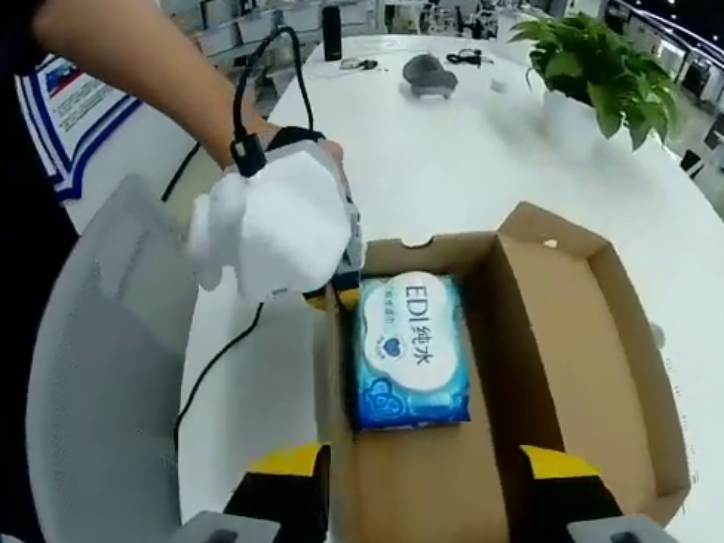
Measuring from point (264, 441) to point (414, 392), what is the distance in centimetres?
15.5

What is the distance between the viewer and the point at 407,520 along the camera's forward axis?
0.202 meters

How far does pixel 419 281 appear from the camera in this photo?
276 millimetres

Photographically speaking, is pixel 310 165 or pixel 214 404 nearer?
pixel 310 165

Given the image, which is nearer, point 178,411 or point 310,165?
point 310,165

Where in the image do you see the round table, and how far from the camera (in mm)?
[447,169], 475 mm

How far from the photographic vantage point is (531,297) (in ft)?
0.741

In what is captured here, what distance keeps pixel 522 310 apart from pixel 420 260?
10.3 centimetres

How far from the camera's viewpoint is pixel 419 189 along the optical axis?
0.446m

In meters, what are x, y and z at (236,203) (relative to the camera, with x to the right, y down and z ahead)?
(-0.056, -0.031, 0.131)

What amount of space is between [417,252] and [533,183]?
31.9 centimetres

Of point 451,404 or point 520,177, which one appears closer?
point 451,404

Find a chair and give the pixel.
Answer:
(98, 392)

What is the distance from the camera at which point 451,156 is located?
0.499m

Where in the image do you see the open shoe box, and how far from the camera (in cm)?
(567,377), 18.9 cm

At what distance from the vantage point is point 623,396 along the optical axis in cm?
19.8

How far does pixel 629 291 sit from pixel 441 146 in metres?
0.396

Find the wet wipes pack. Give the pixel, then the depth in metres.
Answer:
[411, 353], 0.234 metres

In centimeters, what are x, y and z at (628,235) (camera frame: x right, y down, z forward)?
(43.1, -7.7, 37.9)

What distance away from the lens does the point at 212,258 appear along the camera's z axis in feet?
0.449

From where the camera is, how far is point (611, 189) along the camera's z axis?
1.485ft

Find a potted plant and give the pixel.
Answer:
(600, 74)
